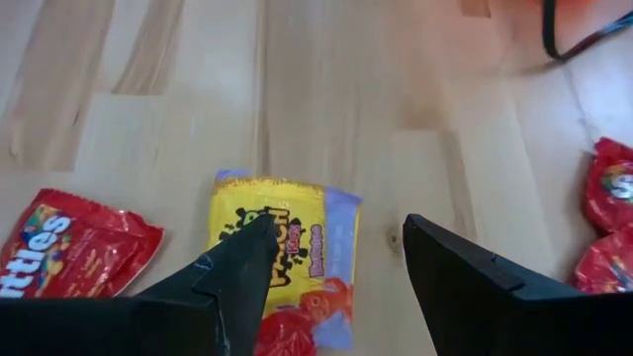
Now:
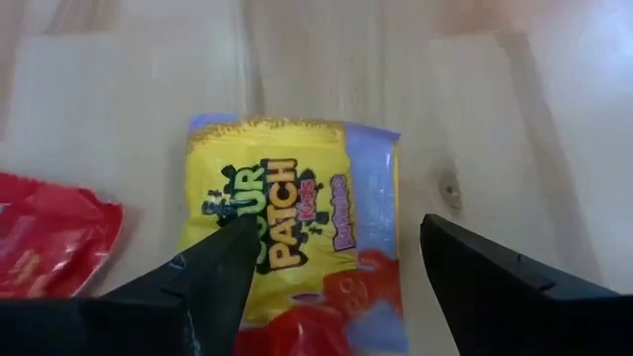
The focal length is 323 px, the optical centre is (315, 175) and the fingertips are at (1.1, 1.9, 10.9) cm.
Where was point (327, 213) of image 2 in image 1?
[306, 249]
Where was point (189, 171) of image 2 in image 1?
[212, 208]
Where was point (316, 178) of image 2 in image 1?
[301, 224]
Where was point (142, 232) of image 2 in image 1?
[171, 250]
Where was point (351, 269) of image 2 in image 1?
[319, 290]
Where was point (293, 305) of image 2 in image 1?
[277, 311]
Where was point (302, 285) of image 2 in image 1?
[285, 299]
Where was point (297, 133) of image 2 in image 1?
[291, 189]
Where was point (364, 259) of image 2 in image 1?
[328, 284]
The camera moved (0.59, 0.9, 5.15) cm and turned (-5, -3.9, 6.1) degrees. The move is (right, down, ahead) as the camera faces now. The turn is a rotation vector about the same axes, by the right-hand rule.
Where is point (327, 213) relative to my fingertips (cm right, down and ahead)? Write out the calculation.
In image 1: (306, 249)
Lens distortion: small
Without the rotation = (306, 249) rotated by (5, 3.9, -6.1) degrees = (334, 219)
Disparity in x = 334 - 327 = 7 px, too small to triangulate
Depth by eye ≈ 10.9 cm
Right of the camera = (x - centre x) · depth / focal length = (327 - 315) · 10.9 / 323 = 0.4 cm
Down from the camera = (y - centre y) · depth / focal length = (213 - 175) · 10.9 / 323 = 1.3 cm
Offset = (right, down, depth) - fingertips = (0.4, 1.3, 10.9) - (1.1, 1.9, 10.9) = (-0.7, -0.6, 0.0) cm
Would closing now pinch that exact spot? yes
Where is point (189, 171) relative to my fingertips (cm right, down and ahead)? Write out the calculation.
In image 1: (212, 208)
Lens distortion: small
Without the rotation = (212, 208) rotated by (5, 3.9, -6.1) degrees = (239, 189)
Disparity in x = 239 - 189 = 50 px
Pixels from centre = 239 - 315 = -76 px
Depth = (focal length · move right - pixels from centre · move ahead) / disparity = (323 · 0.59 - (-76) · 5.15) / 50 = (190.57 - (-391.4)) / 50 = 581.97 / 50 = 11.6 cm
Right of the camera = (x - centre x) · depth / focal length = (189 - 315) · 11.6 / 323 = -4.5 cm
Down from the camera = (y - centre y) · depth / focal length = (171 - 175) · 11.6 / 323 = -0.1 cm
Offset = (right, down, depth) - fingertips = (-4.5, -0.1, 11.6) - (1.1, 1.9, 10.9) = (-5.6, -2.0, 0.7) cm
Would closing now pinch that exact spot? no
